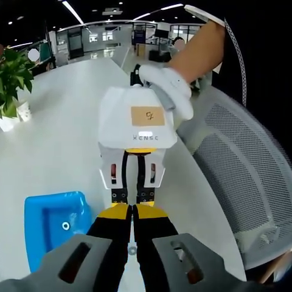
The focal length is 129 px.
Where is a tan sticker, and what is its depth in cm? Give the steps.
Pixel: (147, 116)
Edge pixels: (131, 116), (164, 115)
Size in pixels = √((164 − 131)² + (116 − 115)²) = 33 px
Physical size ≈ 2.5 cm
Depth = focal length × physical size / size in pixels = 129 × 2.5 / 33 = 9.8 cm
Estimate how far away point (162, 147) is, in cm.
10.3
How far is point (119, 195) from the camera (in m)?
0.165
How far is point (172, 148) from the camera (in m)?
0.305
